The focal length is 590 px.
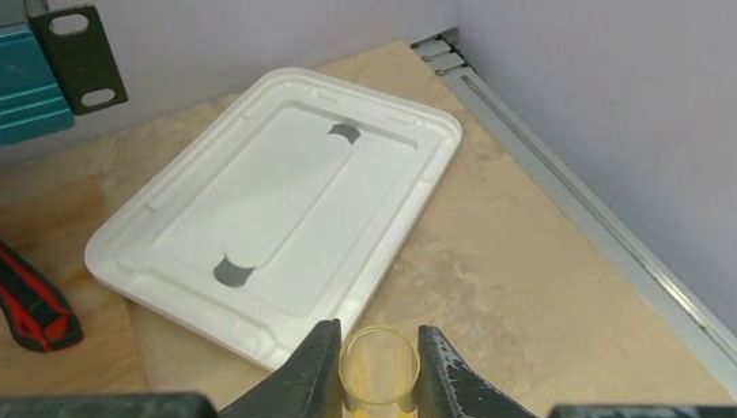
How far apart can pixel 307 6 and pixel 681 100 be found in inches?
14.03

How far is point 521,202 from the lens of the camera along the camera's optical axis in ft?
1.686

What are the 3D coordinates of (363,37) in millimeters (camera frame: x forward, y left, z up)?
(647, 5, 189)

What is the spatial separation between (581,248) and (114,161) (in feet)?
1.407

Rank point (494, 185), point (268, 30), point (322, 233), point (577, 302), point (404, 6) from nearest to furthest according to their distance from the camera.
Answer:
point (577, 302)
point (322, 233)
point (494, 185)
point (268, 30)
point (404, 6)

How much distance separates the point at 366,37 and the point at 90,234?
1.135ft

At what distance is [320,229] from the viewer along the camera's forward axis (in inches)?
19.44

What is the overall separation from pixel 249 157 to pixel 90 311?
0.188 m

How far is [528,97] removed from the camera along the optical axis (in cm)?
61.6

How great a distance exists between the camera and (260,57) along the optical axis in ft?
1.990

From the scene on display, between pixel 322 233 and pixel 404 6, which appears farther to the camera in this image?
pixel 404 6

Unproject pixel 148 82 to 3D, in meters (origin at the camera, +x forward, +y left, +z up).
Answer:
(0.568, 0.210, 0.121)

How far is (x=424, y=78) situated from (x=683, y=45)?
0.271m

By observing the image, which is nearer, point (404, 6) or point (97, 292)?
point (97, 292)

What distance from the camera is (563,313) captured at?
0.443 metres

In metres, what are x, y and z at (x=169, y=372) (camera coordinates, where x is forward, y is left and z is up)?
(0.427, 0.141, -0.116)

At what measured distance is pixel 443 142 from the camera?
1.808 ft

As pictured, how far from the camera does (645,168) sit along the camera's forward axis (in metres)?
0.495

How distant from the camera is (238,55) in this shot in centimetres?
59.2

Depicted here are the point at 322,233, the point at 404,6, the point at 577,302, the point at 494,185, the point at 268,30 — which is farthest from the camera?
the point at 404,6

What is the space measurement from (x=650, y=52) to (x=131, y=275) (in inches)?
16.95

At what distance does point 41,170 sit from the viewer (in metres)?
0.557
